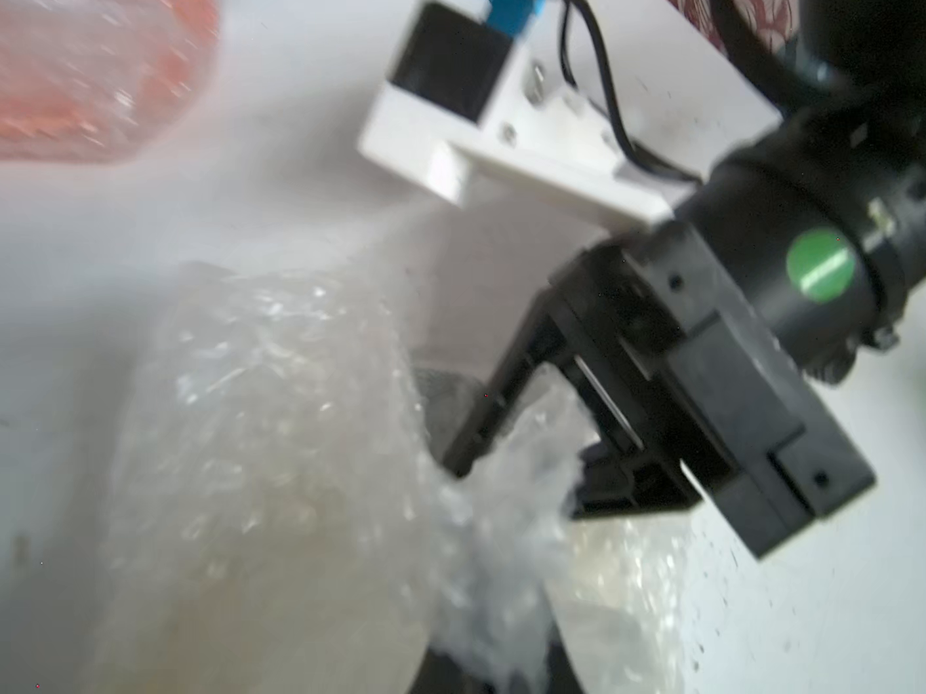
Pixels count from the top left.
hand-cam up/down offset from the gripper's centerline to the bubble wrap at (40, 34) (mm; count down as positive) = -93
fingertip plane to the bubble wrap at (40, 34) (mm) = 82
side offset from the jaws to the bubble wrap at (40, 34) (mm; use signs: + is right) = -129
